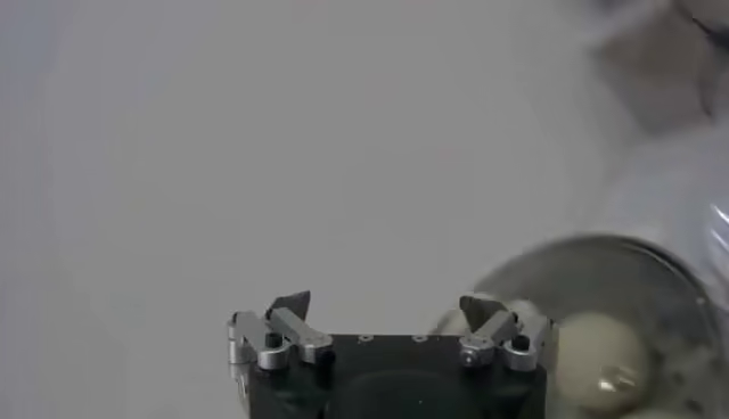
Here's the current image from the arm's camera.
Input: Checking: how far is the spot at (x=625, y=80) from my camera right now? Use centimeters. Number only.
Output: 72.8
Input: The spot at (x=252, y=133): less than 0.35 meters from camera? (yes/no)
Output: no
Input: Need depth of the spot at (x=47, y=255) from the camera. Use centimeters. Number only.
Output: 45.4
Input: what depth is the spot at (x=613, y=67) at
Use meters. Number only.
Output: 0.721
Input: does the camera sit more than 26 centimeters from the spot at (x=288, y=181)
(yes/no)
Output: yes
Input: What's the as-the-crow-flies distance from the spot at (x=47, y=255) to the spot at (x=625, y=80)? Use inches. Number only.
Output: 39.0
